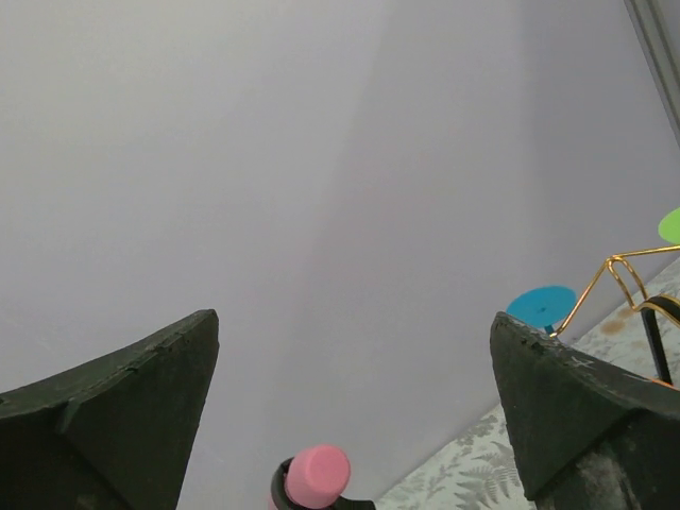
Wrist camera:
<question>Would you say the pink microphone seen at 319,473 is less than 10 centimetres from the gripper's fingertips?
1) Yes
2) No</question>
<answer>2)</answer>
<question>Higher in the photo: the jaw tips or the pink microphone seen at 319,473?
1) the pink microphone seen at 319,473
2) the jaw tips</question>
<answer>2)</answer>
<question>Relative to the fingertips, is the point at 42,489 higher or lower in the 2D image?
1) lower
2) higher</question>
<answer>1)</answer>
